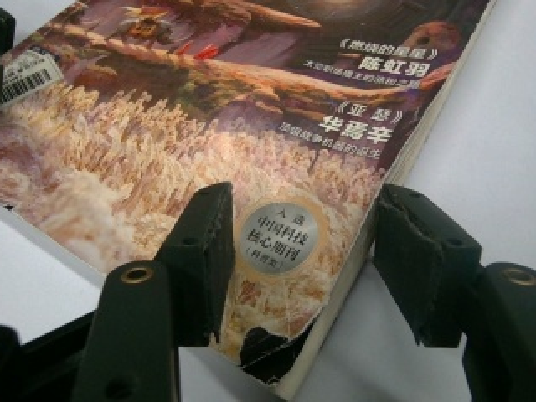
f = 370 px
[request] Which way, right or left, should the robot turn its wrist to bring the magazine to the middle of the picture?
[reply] Left.
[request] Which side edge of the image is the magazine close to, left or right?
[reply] Left.
